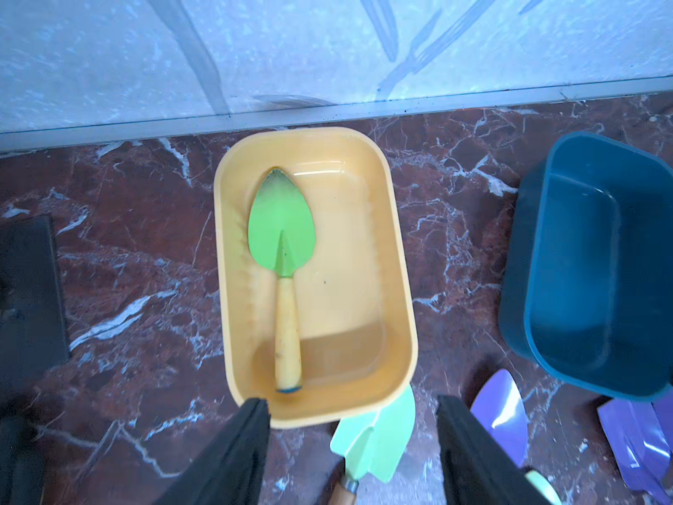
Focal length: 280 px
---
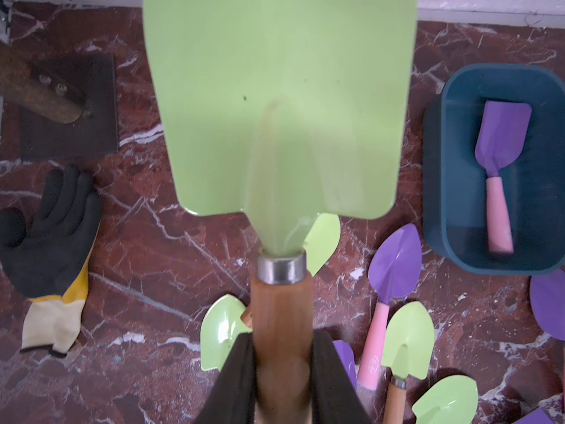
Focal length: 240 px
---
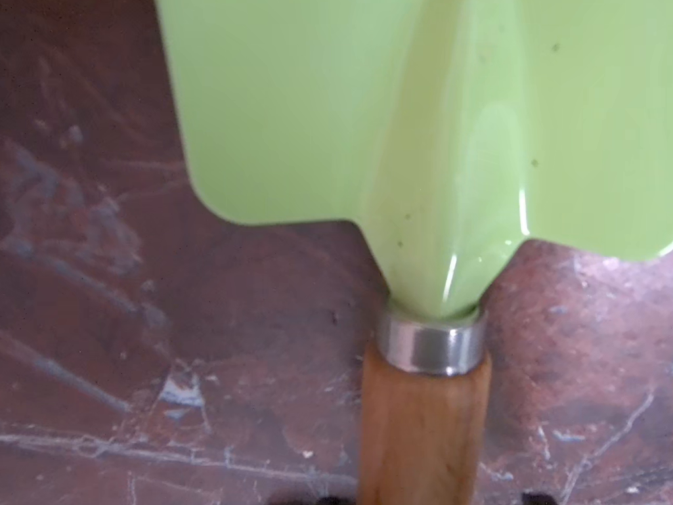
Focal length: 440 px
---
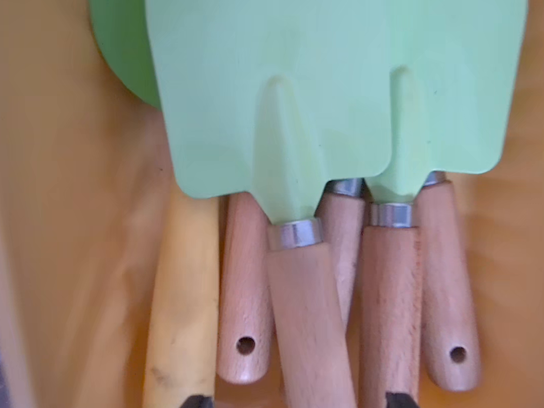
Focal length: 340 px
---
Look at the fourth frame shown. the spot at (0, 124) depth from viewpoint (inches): 2.9
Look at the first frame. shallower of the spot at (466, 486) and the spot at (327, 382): spot at (466, 486)
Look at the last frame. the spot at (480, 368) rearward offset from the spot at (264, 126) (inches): 0.9
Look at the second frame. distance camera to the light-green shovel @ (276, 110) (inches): 2.6
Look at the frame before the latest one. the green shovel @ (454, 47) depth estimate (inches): 2.3
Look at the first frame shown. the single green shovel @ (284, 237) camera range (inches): 12.2
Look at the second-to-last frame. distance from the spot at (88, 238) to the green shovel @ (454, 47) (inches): 3.0
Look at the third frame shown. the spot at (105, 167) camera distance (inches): 3.4
